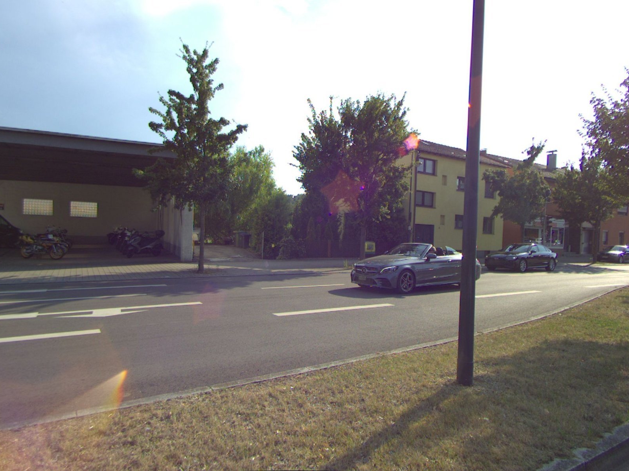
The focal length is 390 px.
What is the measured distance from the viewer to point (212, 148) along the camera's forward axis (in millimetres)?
14514

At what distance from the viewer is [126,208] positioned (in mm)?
33603

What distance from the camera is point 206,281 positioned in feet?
37.9

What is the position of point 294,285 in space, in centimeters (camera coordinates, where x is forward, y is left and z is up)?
(1140, 61, -141)

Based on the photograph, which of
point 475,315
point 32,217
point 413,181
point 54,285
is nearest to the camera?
point 475,315

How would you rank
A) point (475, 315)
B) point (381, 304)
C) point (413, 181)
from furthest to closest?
point (413, 181), point (381, 304), point (475, 315)

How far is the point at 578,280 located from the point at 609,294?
491 centimetres

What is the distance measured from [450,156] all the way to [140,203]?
26248 millimetres

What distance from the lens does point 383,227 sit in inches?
1022

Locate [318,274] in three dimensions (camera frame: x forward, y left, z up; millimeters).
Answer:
(14554, -134, -1404)

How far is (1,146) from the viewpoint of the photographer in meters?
17.1

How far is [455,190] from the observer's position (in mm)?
29241

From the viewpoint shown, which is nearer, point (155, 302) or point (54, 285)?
point (155, 302)

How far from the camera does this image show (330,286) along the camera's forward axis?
11.4 metres

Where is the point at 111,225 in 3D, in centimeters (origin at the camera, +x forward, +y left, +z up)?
(3306, 1778, 85)

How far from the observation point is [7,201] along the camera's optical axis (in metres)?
29.5

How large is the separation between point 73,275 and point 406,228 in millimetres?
20017

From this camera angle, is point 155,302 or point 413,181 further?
point 413,181

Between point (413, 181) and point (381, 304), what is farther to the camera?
point (413, 181)

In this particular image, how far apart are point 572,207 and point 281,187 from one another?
73.9 ft

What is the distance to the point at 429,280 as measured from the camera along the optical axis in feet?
37.8

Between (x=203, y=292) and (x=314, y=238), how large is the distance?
13692 millimetres

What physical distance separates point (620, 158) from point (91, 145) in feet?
56.6
